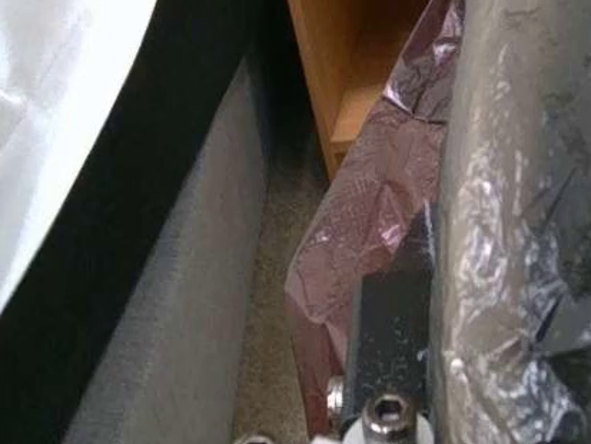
Comparing pixel <156, 179> with pixel <45, 141>, the nearer to the camera is pixel <45, 141>.
Comparing pixel <192, 95> with pixel <298, 99>, the nearer to the camera is pixel <192, 95>.
Comparing pixel <130, 227> with pixel <276, 169>, the nearer to the camera is pixel <130, 227>.
In this image, the depth of pixel <357, 25> is roughly 35.4 inches.
distance from pixel <276, 169> to pixel <45, 141> is roughly 23.2 inches
The straight-line distance between pixel <130, 227> and pixel <192, 95> is 4.8 inches.
